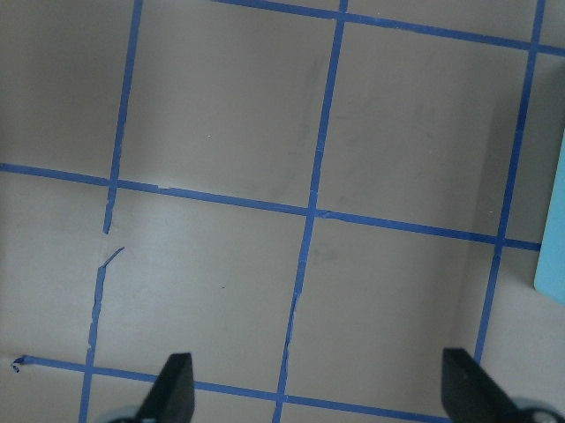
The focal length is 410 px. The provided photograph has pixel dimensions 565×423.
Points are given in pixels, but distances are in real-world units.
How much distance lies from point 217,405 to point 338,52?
1.533 ft

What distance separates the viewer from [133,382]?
1.715 feet

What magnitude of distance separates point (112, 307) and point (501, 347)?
49.5 centimetres

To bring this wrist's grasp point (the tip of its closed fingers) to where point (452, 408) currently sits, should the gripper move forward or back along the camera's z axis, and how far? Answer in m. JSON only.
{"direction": "back", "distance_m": 0.024}

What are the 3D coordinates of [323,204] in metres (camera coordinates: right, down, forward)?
(0.048, -0.009, 0.508)

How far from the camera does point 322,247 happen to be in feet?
1.677

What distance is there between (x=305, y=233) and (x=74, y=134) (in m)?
0.308

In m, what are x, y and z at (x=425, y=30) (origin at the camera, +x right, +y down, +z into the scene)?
(0.170, -0.219, 0.494)

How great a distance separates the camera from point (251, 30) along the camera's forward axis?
0.494 meters

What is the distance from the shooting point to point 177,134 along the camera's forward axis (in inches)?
19.77

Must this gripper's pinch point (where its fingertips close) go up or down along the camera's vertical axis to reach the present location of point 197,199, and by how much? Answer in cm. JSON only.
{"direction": "up", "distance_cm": 7.2}

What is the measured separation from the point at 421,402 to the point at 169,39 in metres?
0.552

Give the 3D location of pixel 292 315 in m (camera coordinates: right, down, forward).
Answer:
(0.010, 0.130, 0.517)

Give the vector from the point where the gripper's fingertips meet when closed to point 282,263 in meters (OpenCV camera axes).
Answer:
(-0.015, 0.007, 0.352)

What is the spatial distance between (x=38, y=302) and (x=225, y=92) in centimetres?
35.4

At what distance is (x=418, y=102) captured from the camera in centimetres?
50.0

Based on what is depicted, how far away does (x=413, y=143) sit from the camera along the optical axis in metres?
0.503

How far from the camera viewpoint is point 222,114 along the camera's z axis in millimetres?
501

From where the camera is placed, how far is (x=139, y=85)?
1.635 ft

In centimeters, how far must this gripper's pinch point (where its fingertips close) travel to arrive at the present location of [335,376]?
39.6

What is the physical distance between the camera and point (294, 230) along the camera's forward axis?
51.0cm

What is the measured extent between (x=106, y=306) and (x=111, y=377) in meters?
0.093
